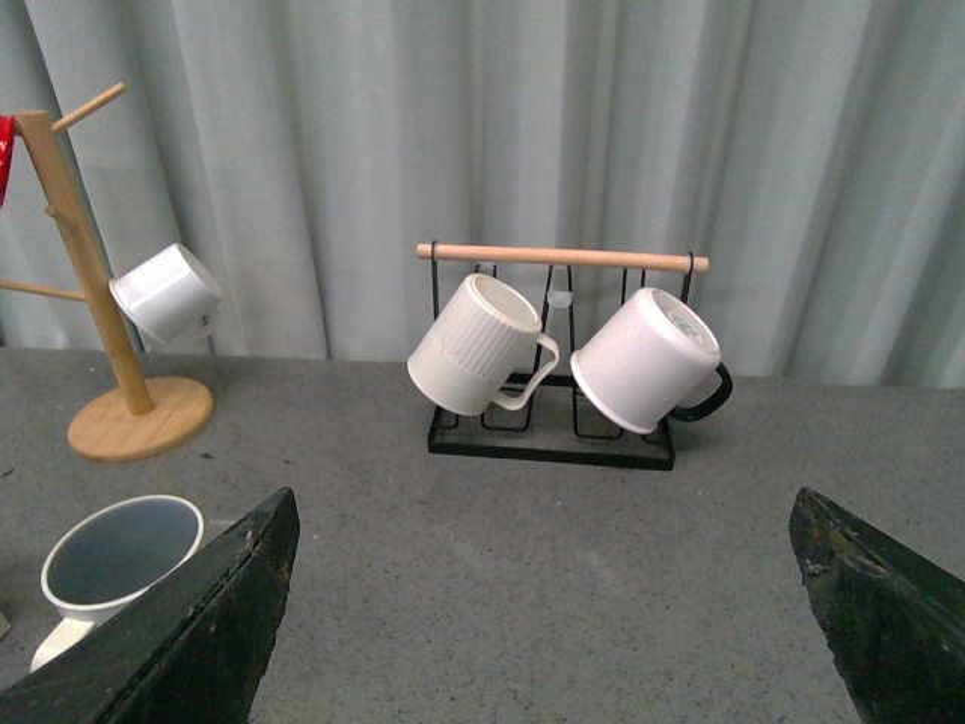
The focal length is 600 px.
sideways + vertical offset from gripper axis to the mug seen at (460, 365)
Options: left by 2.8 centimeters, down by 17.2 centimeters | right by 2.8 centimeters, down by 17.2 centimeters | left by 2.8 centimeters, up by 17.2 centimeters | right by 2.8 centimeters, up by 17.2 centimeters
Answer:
left by 2.8 centimeters, down by 17.2 centimeters
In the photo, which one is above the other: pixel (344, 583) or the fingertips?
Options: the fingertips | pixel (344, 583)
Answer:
the fingertips
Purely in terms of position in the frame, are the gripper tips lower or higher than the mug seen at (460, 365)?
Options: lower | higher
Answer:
lower
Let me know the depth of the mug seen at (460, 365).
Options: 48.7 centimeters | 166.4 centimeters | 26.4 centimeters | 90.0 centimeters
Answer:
48.7 centimeters
